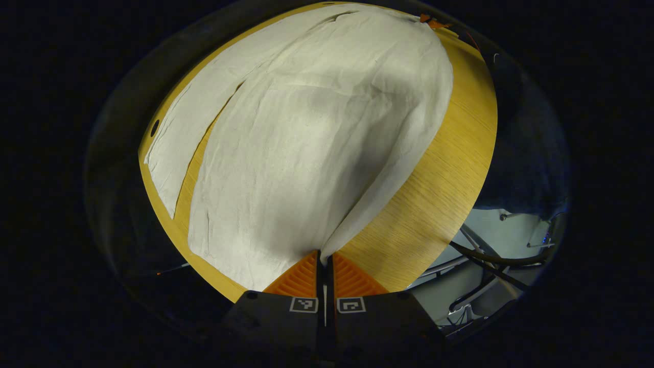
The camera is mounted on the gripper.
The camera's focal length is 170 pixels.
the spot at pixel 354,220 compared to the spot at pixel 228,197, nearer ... the spot at pixel 354,220
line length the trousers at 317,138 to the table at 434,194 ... 12.3 cm
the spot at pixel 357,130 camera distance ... 13.5 cm
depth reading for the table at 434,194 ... 12.6 cm
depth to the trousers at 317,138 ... 14.3 cm
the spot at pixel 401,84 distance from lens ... 12.5 cm
